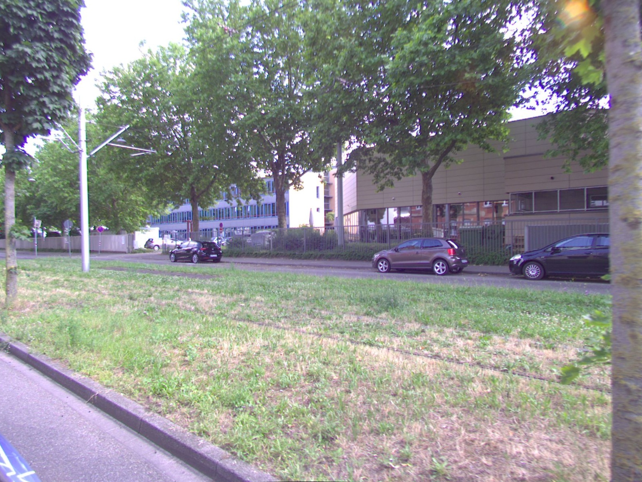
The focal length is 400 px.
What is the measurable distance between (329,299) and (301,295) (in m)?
0.94

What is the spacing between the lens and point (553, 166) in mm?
19456

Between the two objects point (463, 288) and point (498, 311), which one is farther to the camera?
point (463, 288)

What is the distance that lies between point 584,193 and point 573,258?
1248 cm

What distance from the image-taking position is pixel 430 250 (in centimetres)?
1550

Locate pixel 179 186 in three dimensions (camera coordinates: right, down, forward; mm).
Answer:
(-12024, -4477, 33671)

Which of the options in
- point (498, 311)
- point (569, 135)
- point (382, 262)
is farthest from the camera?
point (382, 262)

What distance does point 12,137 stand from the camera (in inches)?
321

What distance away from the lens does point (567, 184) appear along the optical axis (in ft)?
62.8

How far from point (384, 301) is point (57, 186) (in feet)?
136

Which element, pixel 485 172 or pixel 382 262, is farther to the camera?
pixel 485 172

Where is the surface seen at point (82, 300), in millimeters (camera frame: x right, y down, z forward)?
(-5602, 1359, 9275)

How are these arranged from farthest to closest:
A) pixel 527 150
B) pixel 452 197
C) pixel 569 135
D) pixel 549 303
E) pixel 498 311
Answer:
pixel 452 197, pixel 527 150, pixel 569 135, pixel 549 303, pixel 498 311

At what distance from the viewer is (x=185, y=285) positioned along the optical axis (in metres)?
11.6

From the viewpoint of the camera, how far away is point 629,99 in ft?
6.00

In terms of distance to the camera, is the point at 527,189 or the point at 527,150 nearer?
the point at 527,189

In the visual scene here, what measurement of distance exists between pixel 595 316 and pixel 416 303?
2.86 metres

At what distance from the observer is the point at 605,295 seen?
8819mm

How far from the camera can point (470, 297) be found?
8.82m

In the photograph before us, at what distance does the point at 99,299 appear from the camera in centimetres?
899

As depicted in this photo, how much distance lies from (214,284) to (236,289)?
3.74ft

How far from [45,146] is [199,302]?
41.1 m

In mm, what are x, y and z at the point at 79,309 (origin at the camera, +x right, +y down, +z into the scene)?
(-5056, 1383, 8263)
